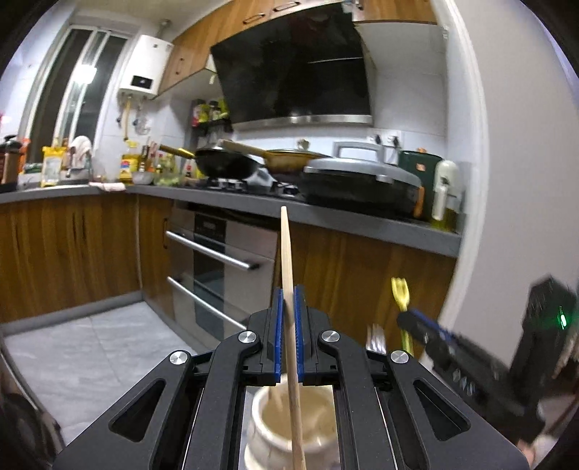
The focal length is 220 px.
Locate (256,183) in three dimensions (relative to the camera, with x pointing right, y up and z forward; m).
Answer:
(-0.195, 0.330, 1.294)

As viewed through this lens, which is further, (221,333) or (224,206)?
(221,333)

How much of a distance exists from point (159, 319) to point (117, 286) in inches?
14.15

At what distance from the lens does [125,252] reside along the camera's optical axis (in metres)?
1.118

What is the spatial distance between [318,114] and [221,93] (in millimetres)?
882

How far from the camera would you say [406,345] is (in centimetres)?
17.0

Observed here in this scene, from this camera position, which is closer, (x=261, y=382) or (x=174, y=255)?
(x=261, y=382)

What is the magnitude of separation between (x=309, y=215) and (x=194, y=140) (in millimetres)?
1516

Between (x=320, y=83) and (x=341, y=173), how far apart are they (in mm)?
743

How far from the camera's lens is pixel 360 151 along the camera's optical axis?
0.520 m

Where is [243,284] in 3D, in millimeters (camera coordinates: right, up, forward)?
(-146, -145, 689)

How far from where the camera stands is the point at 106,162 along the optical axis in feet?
3.937

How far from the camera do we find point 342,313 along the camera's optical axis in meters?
0.518

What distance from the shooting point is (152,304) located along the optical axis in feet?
3.894

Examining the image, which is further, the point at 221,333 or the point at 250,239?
the point at 221,333

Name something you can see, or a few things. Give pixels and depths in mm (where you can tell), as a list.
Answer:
- long wooden chopstick (287, 260): 149 mm
- oven (217, 260)
- cream ceramic jar (264, 441)
- grey kitchen counter (362, 221): 445 mm
- white wall pillar (507, 217)

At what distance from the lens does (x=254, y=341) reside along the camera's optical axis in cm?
7.6

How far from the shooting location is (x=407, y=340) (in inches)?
6.74
